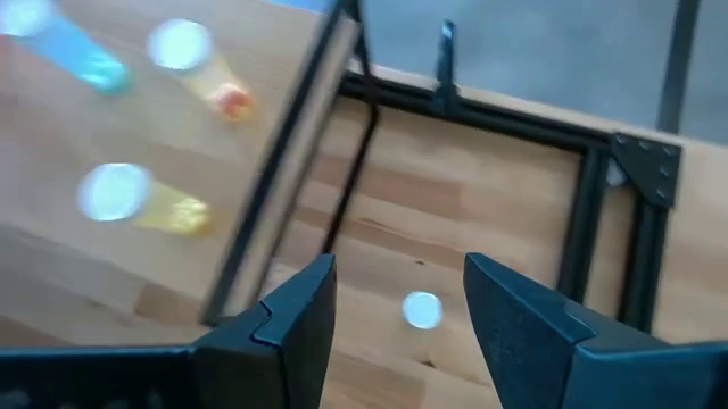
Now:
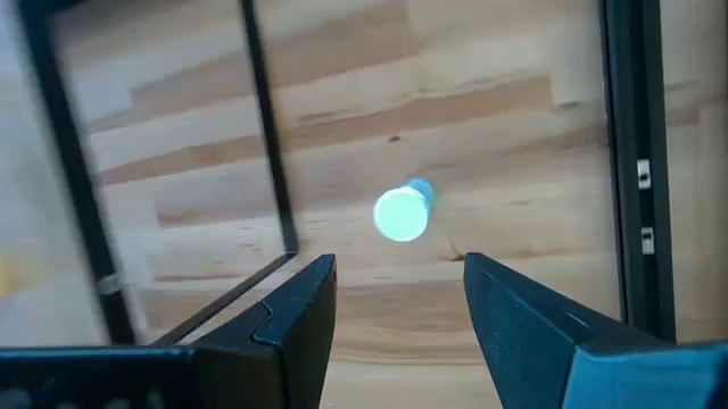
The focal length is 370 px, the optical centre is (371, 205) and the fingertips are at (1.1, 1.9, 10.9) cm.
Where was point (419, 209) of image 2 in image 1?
[437, 311]
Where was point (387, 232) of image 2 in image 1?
[410, 316]
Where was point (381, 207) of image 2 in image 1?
[411, 298]
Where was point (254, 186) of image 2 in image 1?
[305, 247]
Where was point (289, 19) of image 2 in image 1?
[387, 159]
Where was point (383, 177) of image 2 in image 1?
[402, 283]
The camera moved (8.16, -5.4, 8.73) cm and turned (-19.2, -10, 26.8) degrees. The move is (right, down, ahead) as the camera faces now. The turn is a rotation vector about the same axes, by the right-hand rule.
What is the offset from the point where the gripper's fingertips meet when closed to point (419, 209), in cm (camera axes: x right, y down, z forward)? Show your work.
Same point in image 1: (437, 311)
Lens distortion: small
Without the rotation = (437, 311) rotated by (19.2, 10, -26.8) degrees = (516, 133)
Disparity in x = 516 - 419 = 97 px
Pixels from centre = 516 - 371 = 145 px
Depth = (focal length * move right - pixels from centre * move ahead) / disparity = (370 * 8.16 - 145 * 8.73) / 97 = (3019.2 - 1265.85) / 97 = 1753.35 / 97 = 18.1 cm
Right of the camera = (x - centre x) * depth / focal length = (419 - 371) * 18.1 / 370 = 2.3 cm
Down from the camera = (y - centre y) * depth / focal length = (209 - 205) * 18.1 / 370 = 0.2 cm
Offset = (right, down, depth) - fingertips = (2.3, 0.2, 18.1) - (1.1, 1.9, 10.9) = (1.2, -1.7, 7.2) cm
Would the fingertips close on that exact spot? no
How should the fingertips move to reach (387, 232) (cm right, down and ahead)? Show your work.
Same point in image 1: (410, 316)
Lens distortion: small
Without the rotation = (410, 316) rotated by (19.2, 10, -26.8) degrees = (491, 150)
Disparity in x = 491 - 387 = 104 px
Pixels from centre = 491 - 371 = 120 px
Depth = (focal length * move right - pixels from centre * move ahead) / disparity = (370 * 8.16 - 120 * 8.73) / 104 = (3019.2 - 1047.6) / 104 = 1971.6 / 104 = 19.0 cm
Right of the camera = (x - centre x) * depth / focal length = (387 - 371) * 19.0 / 370 = 0.8 cm
Down from the camera = (y - centre y) * depth / focal length = (232 - 205) * 19.0 / 370 = 1.4 cm
Offset = (right, down, depth) - fingertips = (0.8, 1.4, 19.0) - (1.1, 1.9, 10.9) = (-0.3, -0.5, 8.1) cm
Would the fingertips close on that exact spot? no
